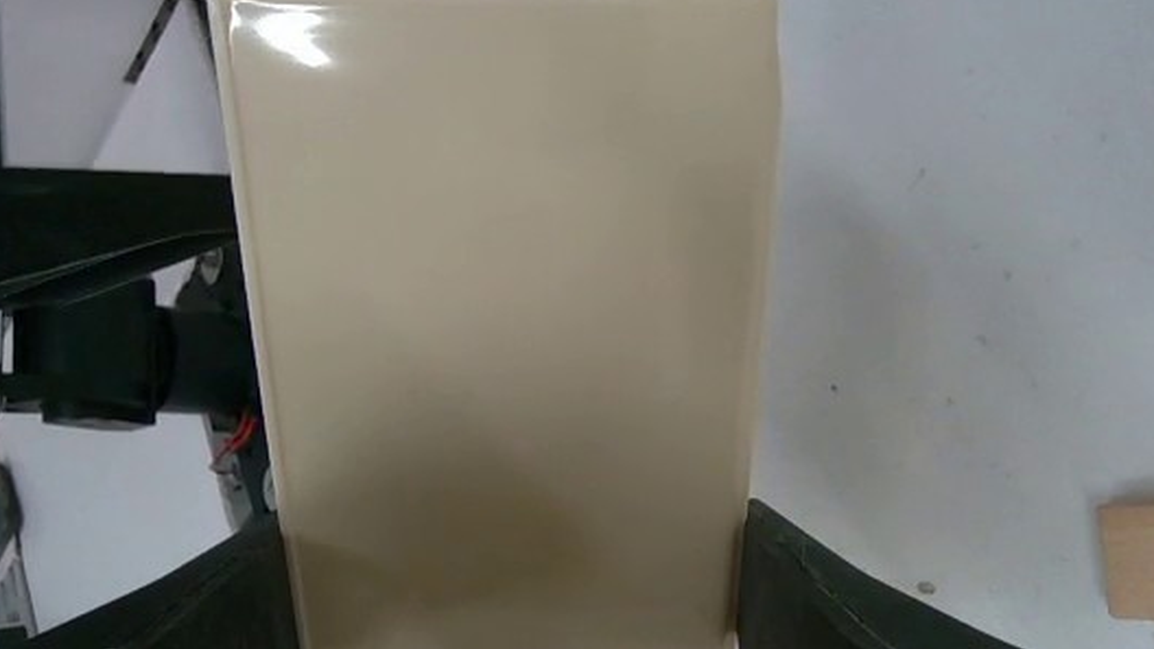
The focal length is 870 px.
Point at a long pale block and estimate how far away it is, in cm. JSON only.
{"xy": [501, 186], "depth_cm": 11.5}
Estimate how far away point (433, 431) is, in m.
0.13
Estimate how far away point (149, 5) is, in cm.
64.1
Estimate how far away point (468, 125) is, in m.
0.11
